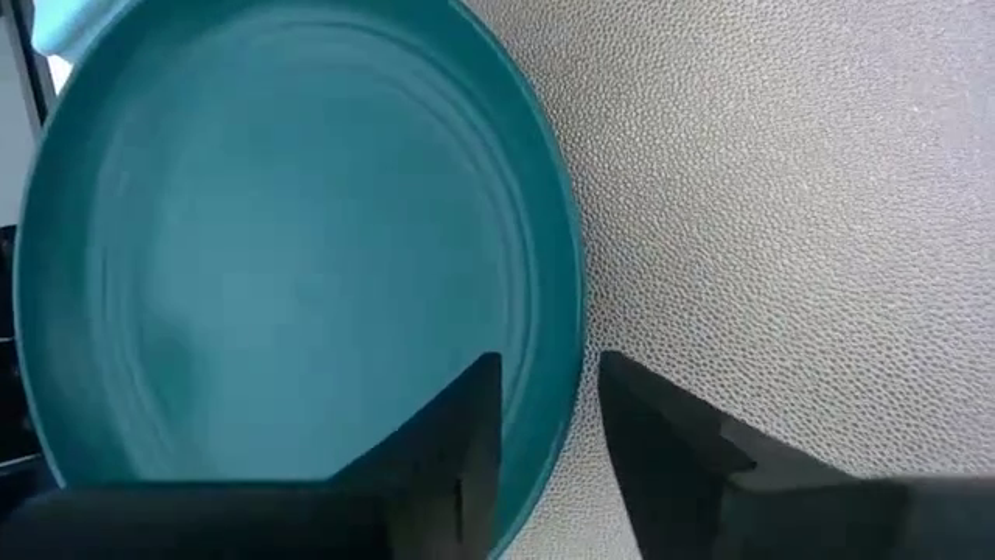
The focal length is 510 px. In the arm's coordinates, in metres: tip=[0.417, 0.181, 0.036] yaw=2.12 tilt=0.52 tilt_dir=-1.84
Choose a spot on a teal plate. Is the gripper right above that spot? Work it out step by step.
Teal plate: at (282, 251)
Where the gripper would land: (562, 361)
Offset right in the picture ≈ -0.086 m
Offset up in the picture ≈ 0.028 m
Picture right, in the arm's axes = (cos(yaw), sin(yaw)) = (cos(2.12), sin(2.12)) = (-0.522, 0.853)
Picture up, in the arm's axes = (-sin(yaw), cos(yaw)) = (-0.853, -0.522)
Move = offset right × picture right + offset up × picture up = -0.086 × (-0.522, 0.853) + 0.028 × (-0.853, -0.522) = (0.021, -0.088) m
Target = tip + move = (0.417, 0.181) + (0.021, -0.088) = (0.438, 0.093) m
Distance to move = √(0.021² + (-0.088)²) = 0.090 m
Lined up (within 0.02 m)? 0.090 ≥ 0.02, so no
